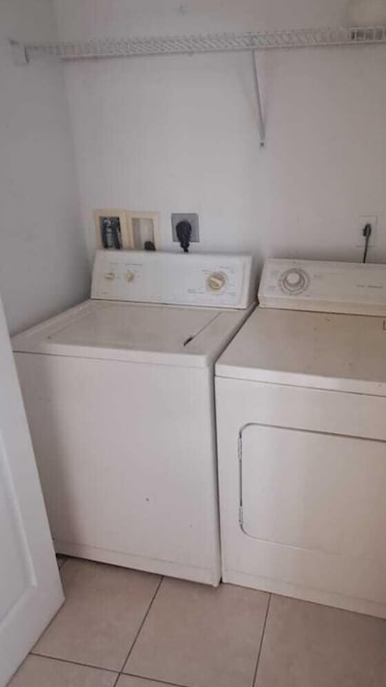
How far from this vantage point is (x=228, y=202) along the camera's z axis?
6.31ft

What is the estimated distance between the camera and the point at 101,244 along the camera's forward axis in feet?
7.04

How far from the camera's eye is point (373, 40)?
1521 millimetres

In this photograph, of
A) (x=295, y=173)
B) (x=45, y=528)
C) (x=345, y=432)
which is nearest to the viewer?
(x=345, y=432)

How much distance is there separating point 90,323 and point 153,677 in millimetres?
1153

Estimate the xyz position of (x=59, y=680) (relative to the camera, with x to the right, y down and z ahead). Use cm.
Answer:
(-40, 102, 141)

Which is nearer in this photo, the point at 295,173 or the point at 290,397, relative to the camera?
the point at 290,397

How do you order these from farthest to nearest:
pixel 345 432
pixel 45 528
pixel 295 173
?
pixel 295 173
pixel 45 528
pixel 345 432

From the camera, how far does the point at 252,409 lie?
1362mm

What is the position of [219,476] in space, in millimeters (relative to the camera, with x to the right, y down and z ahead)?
(87, 432, 1504)

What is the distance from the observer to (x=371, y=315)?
5.51 ft

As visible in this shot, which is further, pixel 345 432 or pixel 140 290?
pixel 140 290

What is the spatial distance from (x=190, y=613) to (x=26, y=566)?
22.4 inches

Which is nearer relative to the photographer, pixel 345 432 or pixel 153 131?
pixel 345 432

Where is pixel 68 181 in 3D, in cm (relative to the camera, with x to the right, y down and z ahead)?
(-51, -66, 202)

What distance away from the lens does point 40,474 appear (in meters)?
1.73

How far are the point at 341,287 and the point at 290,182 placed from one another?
0.46 meters

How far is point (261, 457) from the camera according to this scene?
142 centimetres

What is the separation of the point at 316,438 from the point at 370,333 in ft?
1.42

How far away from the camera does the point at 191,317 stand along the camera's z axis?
174 cm

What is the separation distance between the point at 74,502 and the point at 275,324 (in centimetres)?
97

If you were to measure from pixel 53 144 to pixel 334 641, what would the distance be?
204cm

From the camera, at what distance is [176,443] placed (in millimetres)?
1471
